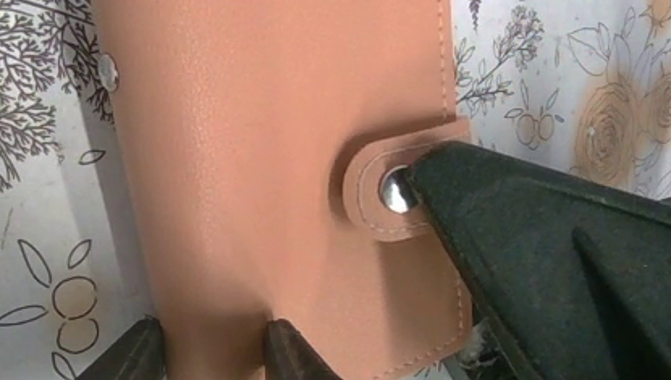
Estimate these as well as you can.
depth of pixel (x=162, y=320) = 0.137 m.
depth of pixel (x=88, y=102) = 0.131 m.
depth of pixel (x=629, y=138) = 0.271 m.
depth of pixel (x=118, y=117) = 0.125 m.
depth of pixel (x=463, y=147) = 0.149 m.
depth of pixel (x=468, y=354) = 0.189 m.
